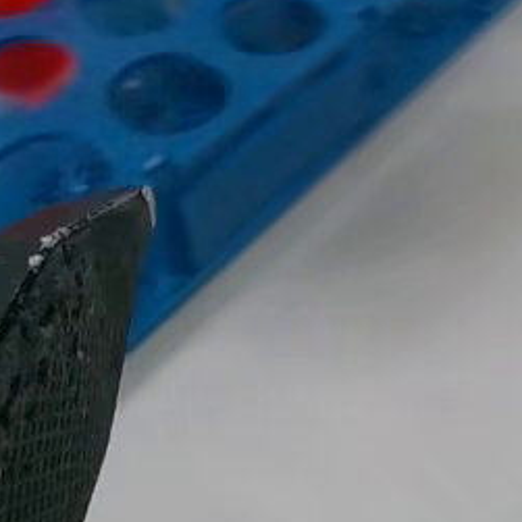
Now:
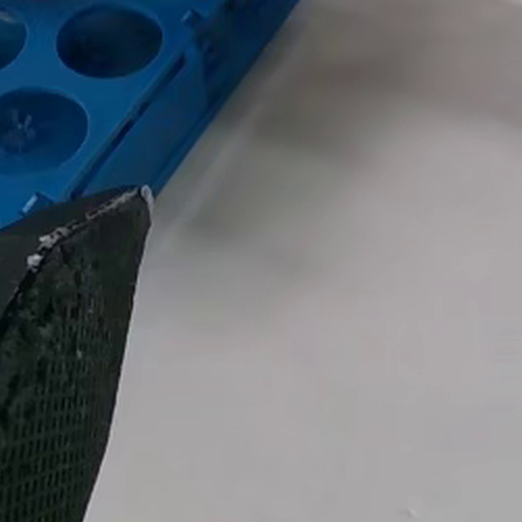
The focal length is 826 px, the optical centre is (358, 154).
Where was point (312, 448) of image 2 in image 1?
[415, 516]
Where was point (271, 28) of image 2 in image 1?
[446, 55]
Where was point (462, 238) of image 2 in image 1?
out of view
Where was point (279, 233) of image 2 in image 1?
[418, 265]
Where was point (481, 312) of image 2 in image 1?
out of view
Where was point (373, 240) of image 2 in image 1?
out of view
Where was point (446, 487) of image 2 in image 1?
out of view
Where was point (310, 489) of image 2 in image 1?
out of view
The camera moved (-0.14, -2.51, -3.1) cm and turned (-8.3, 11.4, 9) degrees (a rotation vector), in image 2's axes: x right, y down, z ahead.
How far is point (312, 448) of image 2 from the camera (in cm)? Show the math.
Match in image 1: (415, 516)
Lens distortion: small
Without the rotation = (415, 516) rotated by (8.3, -11.4, -9) degrees = (296, 381)
Parallax in y = 381 - 448 = -67 px
Pixels from centre = 381 - 154 = 227 px
Depth = (focal length * move down - pixels from centre * move ahead) / parallax = (826 * (-2.51) - 227 * (-3.1)) / (-67) = (-2073.26 - (-703.7)) / (-67) = -1369.56 / (-67) = 20.4 cm
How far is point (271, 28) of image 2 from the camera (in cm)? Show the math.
Match in image 1: (446, 55)
Lens distortion: small
Without the rotation = (446, 55) rotated by (8.3, -11.4, -9) degrees = (255, -69)
Parallax in y = -69 - 28 = -97 px
Pixels from centre = -69 - 154 = -223 px
Depth = (focal length * move down - pixels from centre * move ahead) / parallax = (826 * (-2.51) - (-223) * (-3.1)) / (-97) = (-2073.26 - 691.3) / (-97) = -2764.56 / (-97) = 28.5 cm
